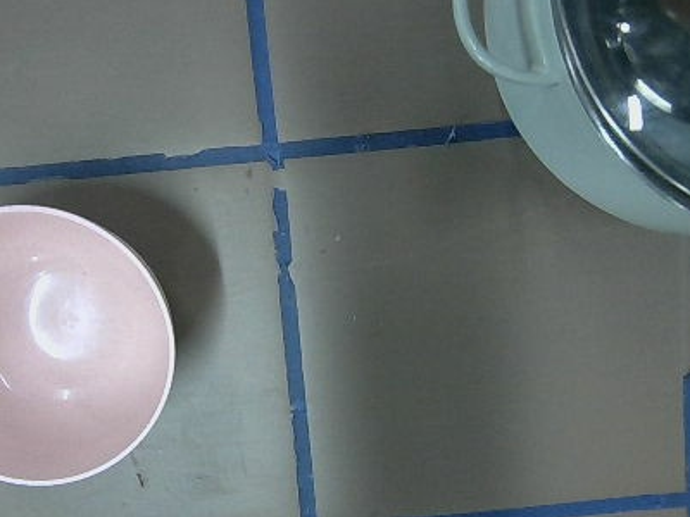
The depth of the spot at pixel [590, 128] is 0.339 m.
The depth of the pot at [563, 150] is 0.379 m.
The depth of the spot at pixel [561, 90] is 0.345 m.
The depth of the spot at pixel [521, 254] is 0.477 m.
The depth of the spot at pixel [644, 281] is 0.481 m.
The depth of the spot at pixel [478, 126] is 0.465 m.
